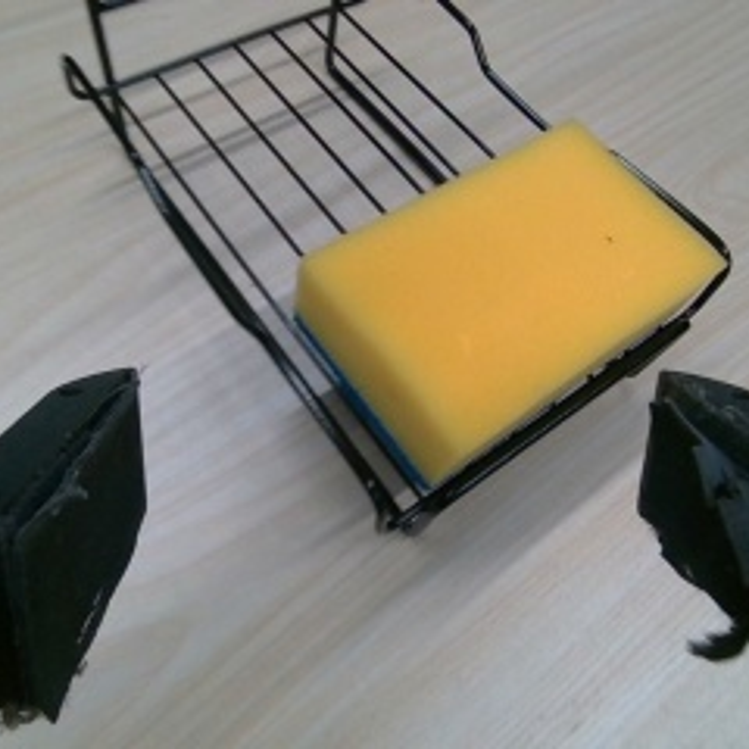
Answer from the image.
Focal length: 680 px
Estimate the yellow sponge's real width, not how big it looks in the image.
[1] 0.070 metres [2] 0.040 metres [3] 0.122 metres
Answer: 1
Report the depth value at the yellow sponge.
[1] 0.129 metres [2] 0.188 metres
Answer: 2
